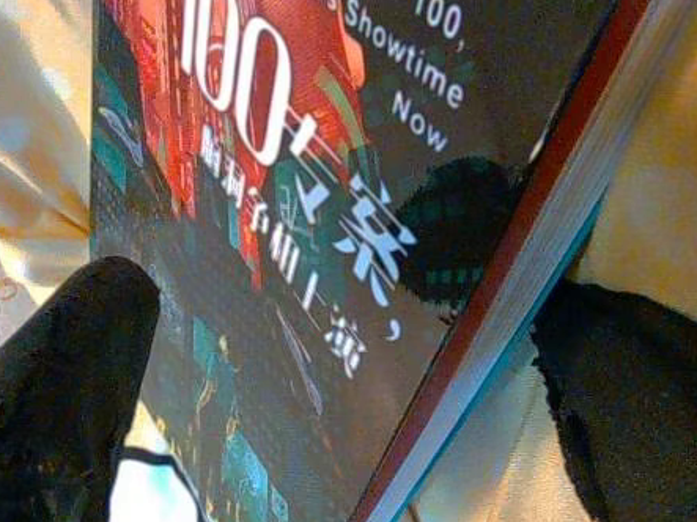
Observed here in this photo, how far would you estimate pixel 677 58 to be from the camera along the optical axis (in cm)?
7.5

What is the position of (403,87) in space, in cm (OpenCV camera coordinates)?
(0.7, -2.1, 7.9)

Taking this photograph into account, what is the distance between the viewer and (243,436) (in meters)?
0.160

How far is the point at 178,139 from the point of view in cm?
14.0

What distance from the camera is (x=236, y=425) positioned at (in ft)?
0.533

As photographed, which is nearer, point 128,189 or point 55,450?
point 55,450

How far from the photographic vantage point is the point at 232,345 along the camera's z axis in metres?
0.148

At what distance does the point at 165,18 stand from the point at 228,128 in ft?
0.103

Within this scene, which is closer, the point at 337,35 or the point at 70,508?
the point at 70,508

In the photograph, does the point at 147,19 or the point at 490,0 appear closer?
the point at 490,0

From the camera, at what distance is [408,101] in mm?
79

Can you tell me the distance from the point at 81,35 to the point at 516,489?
165mm

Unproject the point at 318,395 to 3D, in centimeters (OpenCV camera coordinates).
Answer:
(-0.6, 2.4, 11.6)

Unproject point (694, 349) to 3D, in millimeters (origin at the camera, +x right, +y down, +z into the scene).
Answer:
(41, 10, 78)

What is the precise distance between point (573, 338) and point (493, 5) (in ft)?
0.156

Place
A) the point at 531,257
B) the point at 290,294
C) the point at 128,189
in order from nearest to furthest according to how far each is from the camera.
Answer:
the point at 531,257
the point at 290,294
the point at 128,189

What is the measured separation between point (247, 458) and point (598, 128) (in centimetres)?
12.4

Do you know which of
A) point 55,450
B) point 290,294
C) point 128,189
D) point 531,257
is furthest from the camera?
point 128,189

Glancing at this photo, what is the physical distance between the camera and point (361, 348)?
0.100 metres

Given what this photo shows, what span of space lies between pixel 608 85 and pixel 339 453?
0.253 feet

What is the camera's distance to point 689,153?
0.263ft

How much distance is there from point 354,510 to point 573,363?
5.1 centimetres

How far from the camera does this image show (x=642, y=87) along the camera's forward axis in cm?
7.4
